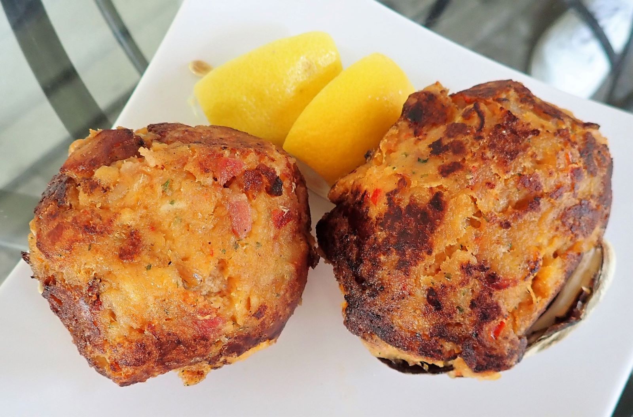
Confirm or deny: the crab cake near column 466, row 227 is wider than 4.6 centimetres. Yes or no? yes
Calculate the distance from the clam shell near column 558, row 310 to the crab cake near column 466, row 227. ~4 centimetres
